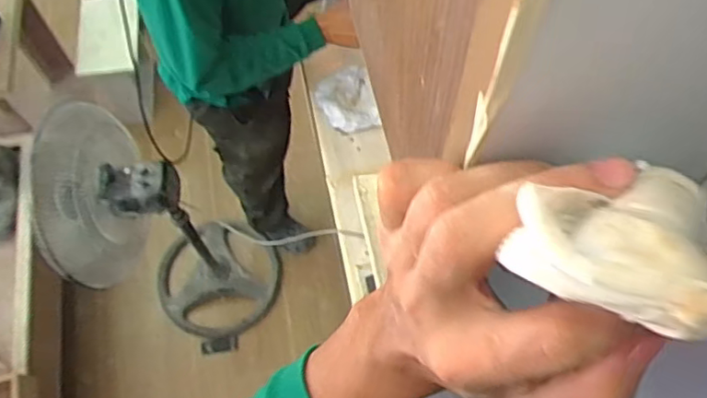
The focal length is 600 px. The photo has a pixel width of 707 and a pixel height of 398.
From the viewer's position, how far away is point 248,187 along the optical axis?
1.629 metres

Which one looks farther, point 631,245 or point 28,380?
point 28,380

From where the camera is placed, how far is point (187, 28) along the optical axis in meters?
0.943

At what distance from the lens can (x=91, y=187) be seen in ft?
3.758

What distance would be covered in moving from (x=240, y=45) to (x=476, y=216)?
0.890 meters

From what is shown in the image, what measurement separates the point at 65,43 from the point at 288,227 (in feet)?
3.172

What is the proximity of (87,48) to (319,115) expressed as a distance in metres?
1.039

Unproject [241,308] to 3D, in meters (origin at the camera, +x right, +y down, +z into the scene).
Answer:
(-0.338, 0.330, 1.808)

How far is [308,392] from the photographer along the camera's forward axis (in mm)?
316

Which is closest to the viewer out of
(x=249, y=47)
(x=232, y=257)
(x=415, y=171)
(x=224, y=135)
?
(x=415, y=171)

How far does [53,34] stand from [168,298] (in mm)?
941

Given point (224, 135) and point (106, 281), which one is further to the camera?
point (224, 135)

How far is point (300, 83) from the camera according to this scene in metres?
1.487

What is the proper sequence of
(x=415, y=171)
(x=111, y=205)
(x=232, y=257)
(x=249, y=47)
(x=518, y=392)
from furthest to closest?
(x=232, y=257) > (x=111, y=205) > (x=249, y=47) > (x=518, y=392) > (x=415, y=171)

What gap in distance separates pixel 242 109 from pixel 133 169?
0.253 m

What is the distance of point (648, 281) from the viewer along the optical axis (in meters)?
0.132

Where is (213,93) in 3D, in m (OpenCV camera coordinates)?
(-0.275, -0.206, 1.170)

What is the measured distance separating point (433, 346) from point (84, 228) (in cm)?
109.2

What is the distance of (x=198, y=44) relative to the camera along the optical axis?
0.974 meters

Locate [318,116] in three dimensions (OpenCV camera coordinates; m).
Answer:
(-0.078, -0.187, 1.354)

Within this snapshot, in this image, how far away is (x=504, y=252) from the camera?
153 mm

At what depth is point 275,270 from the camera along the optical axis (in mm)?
1838

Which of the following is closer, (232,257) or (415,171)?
(415,171)
